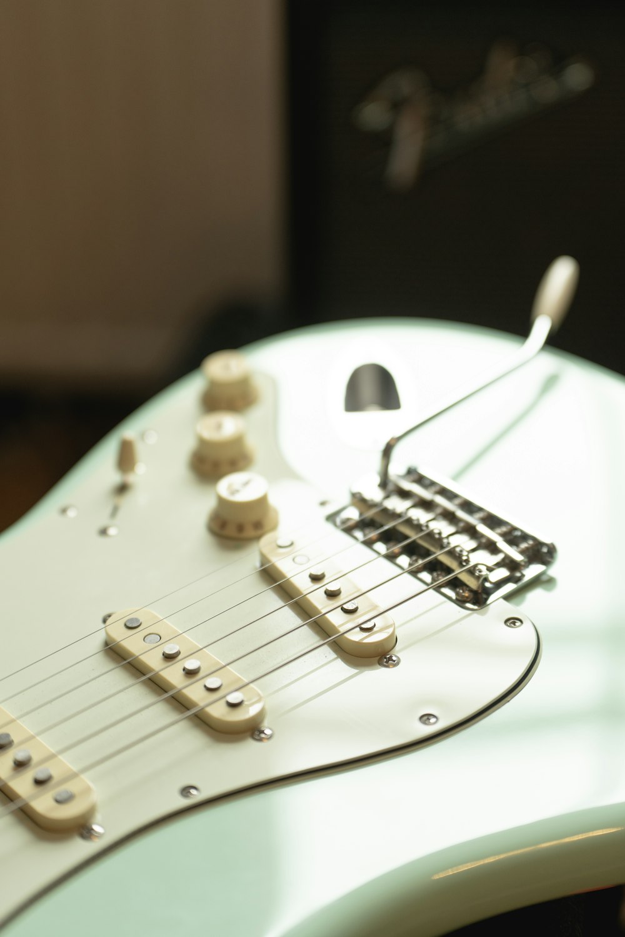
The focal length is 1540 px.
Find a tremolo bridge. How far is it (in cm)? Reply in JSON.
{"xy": [444, 537], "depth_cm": 54.1}
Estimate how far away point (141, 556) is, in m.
0.548
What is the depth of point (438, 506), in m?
0.555
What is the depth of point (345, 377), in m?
0.655
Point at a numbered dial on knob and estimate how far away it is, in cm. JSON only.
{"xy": [243, 507], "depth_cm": 55.3}
